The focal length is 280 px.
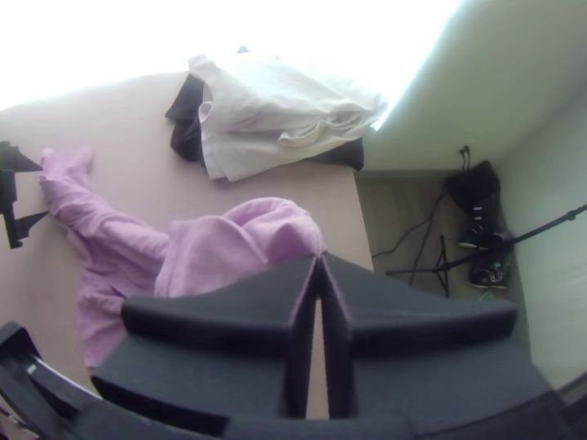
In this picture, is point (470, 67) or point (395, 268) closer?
point (470, 67)

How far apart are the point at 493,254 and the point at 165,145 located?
150.3 centimetres

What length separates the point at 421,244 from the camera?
1392mm

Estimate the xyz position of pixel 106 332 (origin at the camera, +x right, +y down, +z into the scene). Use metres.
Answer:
(-0.284, 0.177, 0.329)

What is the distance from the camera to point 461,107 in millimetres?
864

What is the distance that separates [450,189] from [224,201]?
1518 millimetres

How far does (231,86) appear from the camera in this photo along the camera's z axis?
0.36 meters

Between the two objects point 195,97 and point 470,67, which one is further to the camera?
point 470,67

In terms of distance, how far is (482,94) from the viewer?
784 mm

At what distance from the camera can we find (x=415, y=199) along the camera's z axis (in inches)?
57.82

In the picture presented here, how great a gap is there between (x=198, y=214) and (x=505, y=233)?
5.408ft

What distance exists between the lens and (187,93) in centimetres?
46.8

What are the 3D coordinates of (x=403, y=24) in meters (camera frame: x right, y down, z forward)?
(0.272, -0.490, 0.540)

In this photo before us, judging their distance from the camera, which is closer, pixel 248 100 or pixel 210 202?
pixel 248 100

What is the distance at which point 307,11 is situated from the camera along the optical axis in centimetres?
50.4

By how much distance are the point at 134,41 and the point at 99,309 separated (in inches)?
23.44

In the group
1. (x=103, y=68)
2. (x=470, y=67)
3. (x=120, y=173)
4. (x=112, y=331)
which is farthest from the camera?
(x=470, y=67)

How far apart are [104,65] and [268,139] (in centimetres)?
49.2

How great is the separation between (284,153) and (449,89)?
2.402ft

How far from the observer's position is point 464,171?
142.8 cm

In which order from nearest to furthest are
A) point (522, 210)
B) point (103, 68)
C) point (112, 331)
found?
point (112, 331) → point (103, 68) → point (522, 210)

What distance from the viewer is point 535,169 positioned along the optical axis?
109.0 cm

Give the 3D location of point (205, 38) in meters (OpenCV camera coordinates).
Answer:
(-0.223, -0.419, 0.540)
